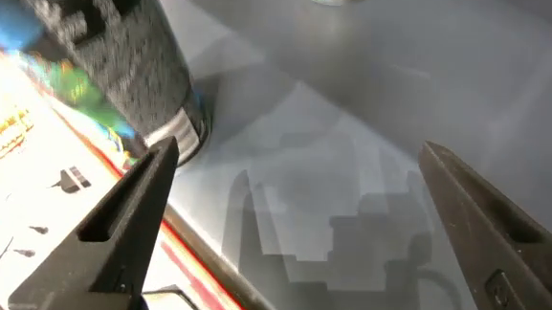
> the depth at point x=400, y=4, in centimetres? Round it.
about 27 cm
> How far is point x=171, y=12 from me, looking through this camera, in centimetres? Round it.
about 27 cm
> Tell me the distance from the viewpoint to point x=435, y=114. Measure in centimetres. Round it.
about 22 cm
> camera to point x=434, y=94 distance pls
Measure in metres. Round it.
about 0.23 m
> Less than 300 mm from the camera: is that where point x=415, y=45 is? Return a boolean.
true
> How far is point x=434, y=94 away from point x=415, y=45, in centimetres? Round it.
about 5 cm
